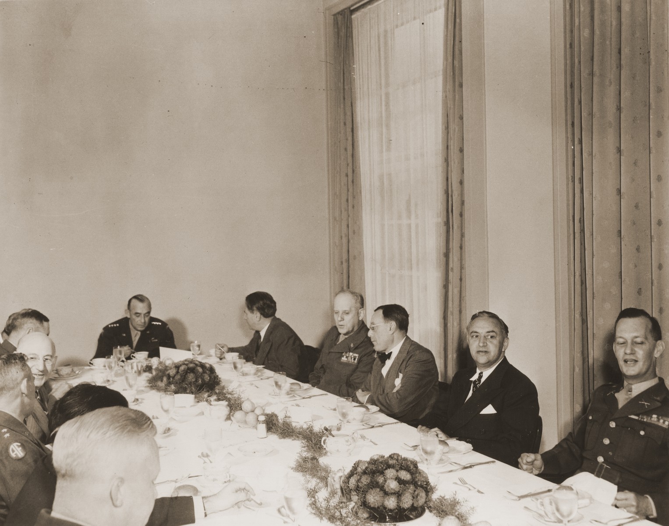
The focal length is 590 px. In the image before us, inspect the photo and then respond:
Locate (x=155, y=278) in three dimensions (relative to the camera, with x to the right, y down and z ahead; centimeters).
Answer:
(-178, 15, 589)

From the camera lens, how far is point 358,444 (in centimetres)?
256

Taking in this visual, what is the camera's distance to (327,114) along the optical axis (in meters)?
6.79

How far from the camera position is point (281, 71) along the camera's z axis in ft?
21.6

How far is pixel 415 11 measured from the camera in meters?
5.43

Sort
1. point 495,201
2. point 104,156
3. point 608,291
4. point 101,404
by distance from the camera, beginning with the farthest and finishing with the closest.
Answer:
point 104,156 → point 495,201 → point 608,291 → point 101,404

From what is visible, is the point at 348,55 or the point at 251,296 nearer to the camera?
the point at 251,296

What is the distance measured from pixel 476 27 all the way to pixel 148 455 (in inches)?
168

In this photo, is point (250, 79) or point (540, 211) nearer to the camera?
point (540, 211)

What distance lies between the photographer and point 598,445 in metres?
2.77

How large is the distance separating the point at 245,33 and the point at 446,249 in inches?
130

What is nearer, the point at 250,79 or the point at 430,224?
the point at 430,224

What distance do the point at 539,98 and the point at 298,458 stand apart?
3052 millimetres

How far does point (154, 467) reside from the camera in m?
1.42

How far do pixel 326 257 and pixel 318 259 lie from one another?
0.34ft

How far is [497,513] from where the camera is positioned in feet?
6.15

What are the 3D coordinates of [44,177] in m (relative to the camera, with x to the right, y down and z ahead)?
(-2.63, -0.77, 5.37)

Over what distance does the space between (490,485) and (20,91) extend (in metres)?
5.17

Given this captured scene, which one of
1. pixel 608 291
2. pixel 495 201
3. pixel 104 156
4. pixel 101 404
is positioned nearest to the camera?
pixel 101 404

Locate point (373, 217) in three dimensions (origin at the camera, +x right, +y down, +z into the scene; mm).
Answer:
(409, -470, 6156)

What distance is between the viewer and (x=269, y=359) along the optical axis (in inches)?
190

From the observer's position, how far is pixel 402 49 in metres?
5.64

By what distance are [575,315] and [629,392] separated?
1203 mm
